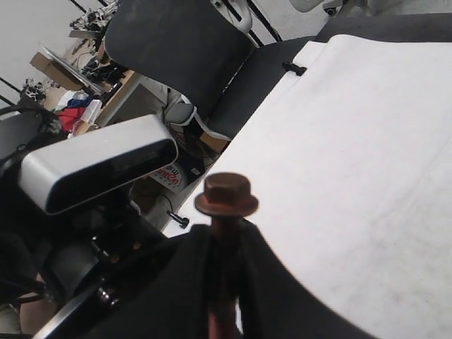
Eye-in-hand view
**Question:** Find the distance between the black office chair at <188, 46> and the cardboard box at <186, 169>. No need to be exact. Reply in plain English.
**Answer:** Best guess: 83cm.

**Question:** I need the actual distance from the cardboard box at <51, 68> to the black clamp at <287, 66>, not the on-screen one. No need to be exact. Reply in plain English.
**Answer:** It's about 168cm.

